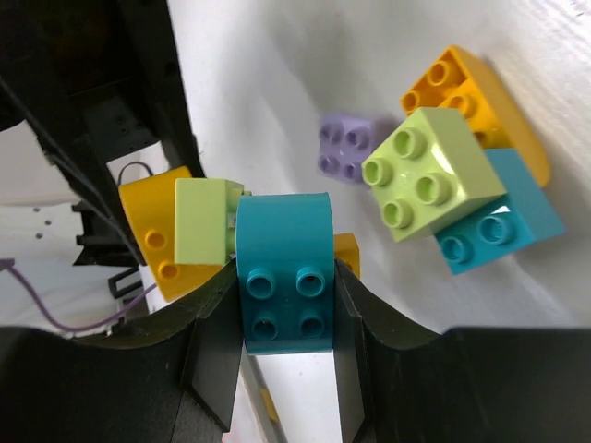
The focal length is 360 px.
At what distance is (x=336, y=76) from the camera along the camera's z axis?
0.221 metres

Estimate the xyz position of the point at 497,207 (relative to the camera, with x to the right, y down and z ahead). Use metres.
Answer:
(0.058, -0.003, 0.107)

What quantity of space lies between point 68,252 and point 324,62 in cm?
40.5

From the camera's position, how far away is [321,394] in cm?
28.3

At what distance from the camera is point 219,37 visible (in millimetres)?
369

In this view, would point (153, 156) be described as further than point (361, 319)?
Yes

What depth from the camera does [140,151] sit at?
74.9 cm

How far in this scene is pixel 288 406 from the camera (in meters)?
0.336

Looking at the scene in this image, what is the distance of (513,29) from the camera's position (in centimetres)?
13.3

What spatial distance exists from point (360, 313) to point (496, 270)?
9.2cm

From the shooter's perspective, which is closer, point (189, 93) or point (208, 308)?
point (208, 308)

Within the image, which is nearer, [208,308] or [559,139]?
[208,308]

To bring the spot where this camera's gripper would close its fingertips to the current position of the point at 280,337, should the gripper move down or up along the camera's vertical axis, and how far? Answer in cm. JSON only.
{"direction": "down", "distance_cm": 2.1}

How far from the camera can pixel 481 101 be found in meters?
0.127

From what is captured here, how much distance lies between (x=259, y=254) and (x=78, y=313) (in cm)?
324.6

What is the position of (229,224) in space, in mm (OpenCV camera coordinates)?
(-31, 2, 150)

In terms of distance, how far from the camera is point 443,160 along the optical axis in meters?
0.101

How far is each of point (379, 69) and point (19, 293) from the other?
3183 millimetres

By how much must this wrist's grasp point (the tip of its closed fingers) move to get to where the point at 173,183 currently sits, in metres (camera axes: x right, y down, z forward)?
(-0.054, -0.036, 0.018)

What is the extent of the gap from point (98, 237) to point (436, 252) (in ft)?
1.437

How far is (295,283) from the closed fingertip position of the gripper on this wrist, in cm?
3.1

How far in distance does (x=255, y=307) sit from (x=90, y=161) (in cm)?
10.9

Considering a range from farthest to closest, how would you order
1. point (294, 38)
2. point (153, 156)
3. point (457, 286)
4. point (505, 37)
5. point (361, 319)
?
point (153, 156), point (294, 38), point (457, 286), point (505, 37), point (361, 319)

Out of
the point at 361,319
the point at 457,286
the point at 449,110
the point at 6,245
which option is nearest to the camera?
the point at 361,319

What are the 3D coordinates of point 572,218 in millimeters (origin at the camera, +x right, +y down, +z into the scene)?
(93, 0, 125)

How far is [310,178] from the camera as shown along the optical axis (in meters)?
0.259

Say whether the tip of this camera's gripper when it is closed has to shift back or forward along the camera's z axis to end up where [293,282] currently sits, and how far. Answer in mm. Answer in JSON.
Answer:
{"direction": "back", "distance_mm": 31}
